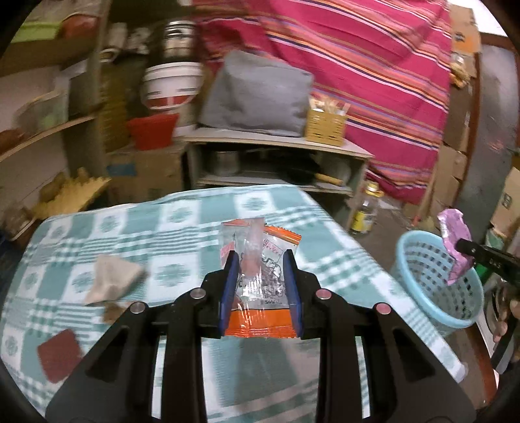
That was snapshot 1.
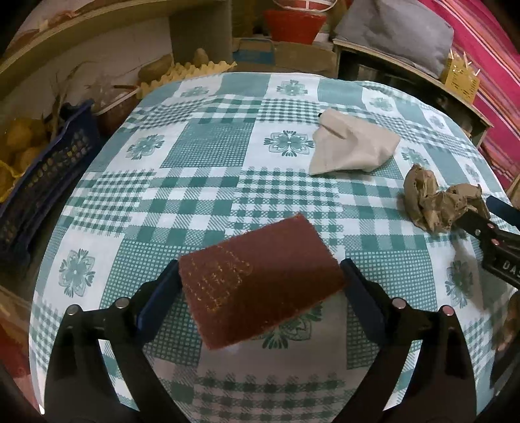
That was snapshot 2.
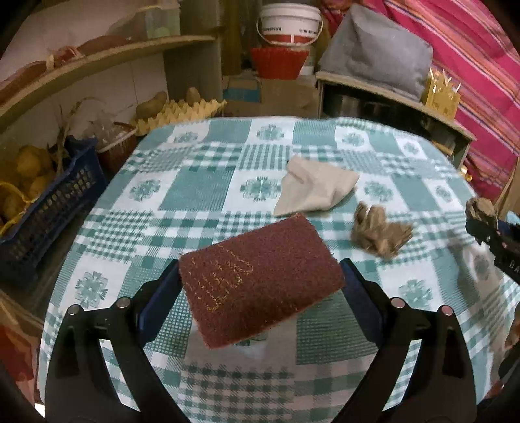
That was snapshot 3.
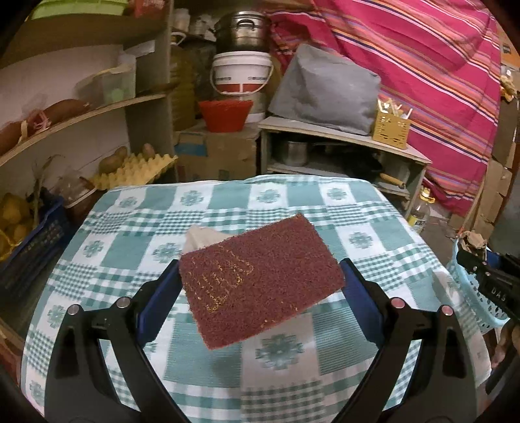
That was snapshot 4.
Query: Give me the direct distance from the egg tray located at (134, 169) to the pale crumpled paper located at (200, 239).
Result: around 0.570 metres
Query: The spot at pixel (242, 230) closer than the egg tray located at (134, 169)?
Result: yes
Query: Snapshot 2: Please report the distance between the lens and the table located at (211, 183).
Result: around 0.157 metres
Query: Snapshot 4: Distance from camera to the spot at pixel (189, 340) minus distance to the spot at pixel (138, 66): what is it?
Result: around -0.369 metres
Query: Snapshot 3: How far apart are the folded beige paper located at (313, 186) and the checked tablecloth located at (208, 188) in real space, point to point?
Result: around 0.125 metres
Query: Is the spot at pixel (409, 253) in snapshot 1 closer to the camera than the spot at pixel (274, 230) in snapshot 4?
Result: no
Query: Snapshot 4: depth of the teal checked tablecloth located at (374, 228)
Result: around 0.340 metres
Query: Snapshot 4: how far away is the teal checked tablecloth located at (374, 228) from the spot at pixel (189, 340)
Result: around 0.355 metres
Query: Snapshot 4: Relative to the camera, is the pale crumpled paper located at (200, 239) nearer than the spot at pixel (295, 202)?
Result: yes
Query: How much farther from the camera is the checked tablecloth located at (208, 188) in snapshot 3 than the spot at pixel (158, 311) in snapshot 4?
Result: 0.168 metres
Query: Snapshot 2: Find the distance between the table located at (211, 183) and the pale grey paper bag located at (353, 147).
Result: around 0.121 metres
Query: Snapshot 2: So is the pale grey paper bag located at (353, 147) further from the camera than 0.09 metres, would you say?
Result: yes
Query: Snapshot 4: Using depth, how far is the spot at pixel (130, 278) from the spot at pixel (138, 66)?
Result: around 0.798 metres
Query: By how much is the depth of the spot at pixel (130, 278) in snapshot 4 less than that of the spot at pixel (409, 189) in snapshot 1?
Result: 1.030 metres
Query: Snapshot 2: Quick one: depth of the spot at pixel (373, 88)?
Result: around 0.288 metres
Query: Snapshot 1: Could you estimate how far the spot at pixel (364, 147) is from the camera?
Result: around 1.072 metres
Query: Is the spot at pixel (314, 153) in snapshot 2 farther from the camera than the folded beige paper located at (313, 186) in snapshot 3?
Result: no
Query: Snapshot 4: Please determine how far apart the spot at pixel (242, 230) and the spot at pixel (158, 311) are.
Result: around 0.257 metres
